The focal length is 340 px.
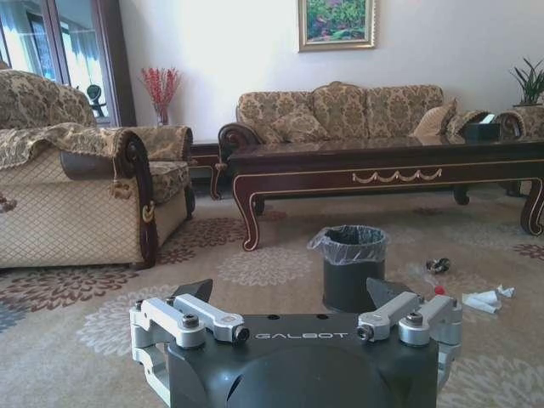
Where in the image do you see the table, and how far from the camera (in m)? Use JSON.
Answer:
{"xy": [382, 164], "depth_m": 1.676}

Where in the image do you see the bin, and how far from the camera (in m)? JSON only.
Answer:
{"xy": [348, 268], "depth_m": 1.099}

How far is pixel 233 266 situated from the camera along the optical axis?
1606mm

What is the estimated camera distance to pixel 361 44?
135.47 inches

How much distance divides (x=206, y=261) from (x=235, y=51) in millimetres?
2600

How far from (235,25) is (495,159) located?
9.203 ft

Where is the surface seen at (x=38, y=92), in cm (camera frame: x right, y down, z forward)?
(-125.0, -62.2, 177.0)

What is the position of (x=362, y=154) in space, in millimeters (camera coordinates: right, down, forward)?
(436, -268, 1642)

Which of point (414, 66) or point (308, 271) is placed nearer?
point (308, 271)

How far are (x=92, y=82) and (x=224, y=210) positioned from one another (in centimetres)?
193.0

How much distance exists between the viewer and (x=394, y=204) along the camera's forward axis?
2565 millimetres

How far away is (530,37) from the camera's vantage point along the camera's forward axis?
3.44 meters

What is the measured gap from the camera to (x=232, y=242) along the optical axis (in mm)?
1926

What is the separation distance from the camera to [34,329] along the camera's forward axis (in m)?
1.16

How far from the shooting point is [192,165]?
8.491 ft

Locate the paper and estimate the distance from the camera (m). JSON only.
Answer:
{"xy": [484, 299], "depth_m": 1.138}

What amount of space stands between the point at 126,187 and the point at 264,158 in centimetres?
64.3

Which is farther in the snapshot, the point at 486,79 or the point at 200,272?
the point at 486,79

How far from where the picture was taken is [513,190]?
8.537ft

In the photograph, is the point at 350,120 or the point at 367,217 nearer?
the point at 367,217
